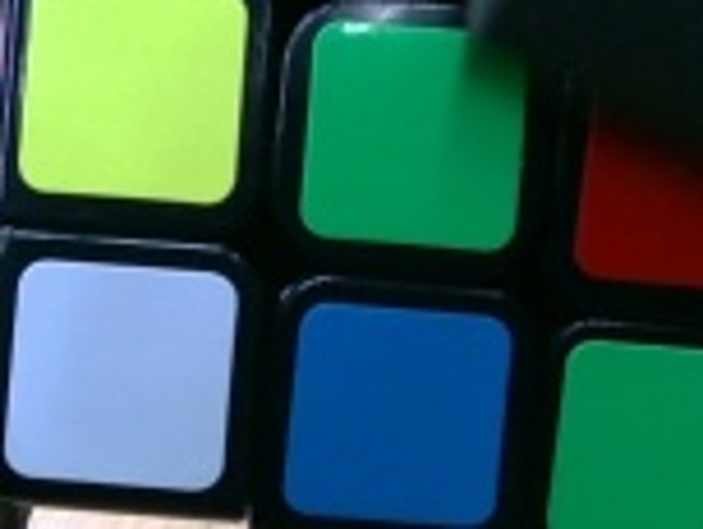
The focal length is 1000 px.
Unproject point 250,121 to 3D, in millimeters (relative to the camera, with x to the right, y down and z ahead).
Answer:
(-8, -11, 76)

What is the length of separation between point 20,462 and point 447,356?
0.034 metres

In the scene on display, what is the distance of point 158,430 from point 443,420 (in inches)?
0.86

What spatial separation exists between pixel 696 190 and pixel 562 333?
15mm

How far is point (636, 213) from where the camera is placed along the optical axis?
78mm

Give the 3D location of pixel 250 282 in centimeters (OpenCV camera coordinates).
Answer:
(-0.8, 0.1, 7.6)

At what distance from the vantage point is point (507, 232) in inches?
3.08

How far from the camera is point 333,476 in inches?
3.06

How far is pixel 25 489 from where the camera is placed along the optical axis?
2.96 inches

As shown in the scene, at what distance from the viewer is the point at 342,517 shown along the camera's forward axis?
78mm

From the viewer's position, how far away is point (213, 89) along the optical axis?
7.5cm

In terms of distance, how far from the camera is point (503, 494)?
0.079m

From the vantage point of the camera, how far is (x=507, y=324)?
0.078 meters

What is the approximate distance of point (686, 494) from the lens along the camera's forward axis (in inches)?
3.16

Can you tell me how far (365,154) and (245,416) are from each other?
0.022 m

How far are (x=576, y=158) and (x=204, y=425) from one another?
3.5cm

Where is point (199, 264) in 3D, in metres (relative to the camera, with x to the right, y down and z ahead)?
(-0.012, 0.000, 0.075)

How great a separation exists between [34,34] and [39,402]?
28mm
